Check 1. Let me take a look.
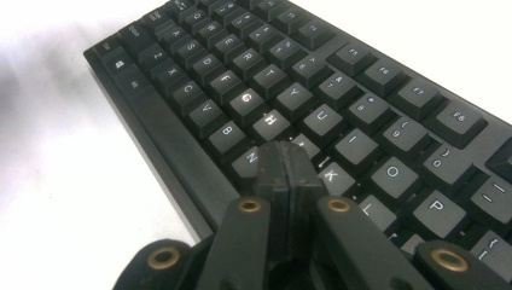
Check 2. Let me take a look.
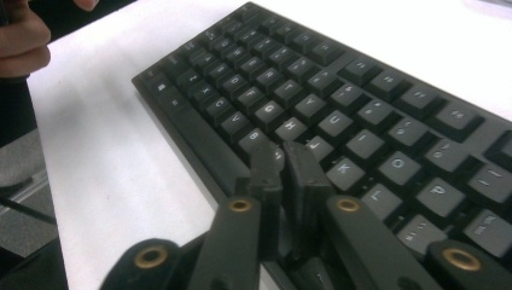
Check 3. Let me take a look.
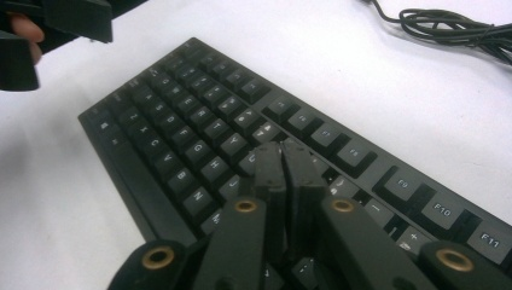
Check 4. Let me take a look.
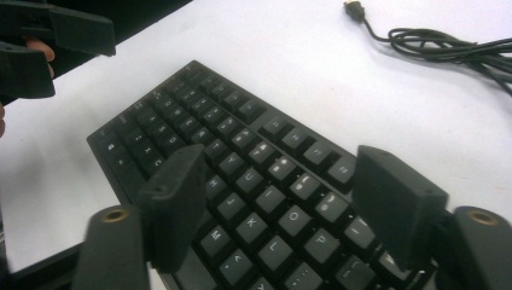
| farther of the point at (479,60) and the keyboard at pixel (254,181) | the point at (479,60) |
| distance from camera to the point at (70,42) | 0.206 m |
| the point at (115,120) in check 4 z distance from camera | 0.232 m |
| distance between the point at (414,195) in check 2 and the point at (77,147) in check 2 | 0.224 m |
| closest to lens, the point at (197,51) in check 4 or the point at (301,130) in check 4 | the point at (301,130) in check 4 |
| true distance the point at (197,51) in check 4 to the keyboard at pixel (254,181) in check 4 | 0.208 m |
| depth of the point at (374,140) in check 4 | 0.182 m |
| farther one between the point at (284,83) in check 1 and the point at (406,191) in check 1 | the point at (284,83) in check 1 |
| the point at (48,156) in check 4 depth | 0.250 m |
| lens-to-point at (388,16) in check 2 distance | 0.210 m |
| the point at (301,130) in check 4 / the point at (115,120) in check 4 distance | 0.166 m |
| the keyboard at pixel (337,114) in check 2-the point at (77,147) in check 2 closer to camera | the keyboard at pixel (337,114) in check 2 |
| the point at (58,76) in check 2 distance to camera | 0.265 m |
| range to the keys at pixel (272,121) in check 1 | 0.120 m |
